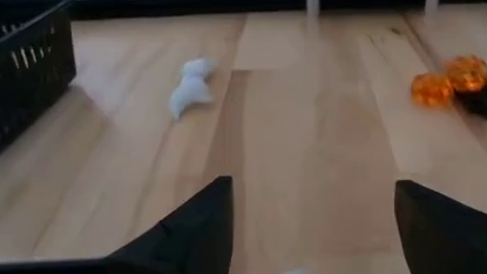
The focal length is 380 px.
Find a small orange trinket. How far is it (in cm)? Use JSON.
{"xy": [431, 85], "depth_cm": 22.1}
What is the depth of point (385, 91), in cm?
23.7
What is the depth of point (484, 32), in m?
0.30
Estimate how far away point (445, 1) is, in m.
0.35
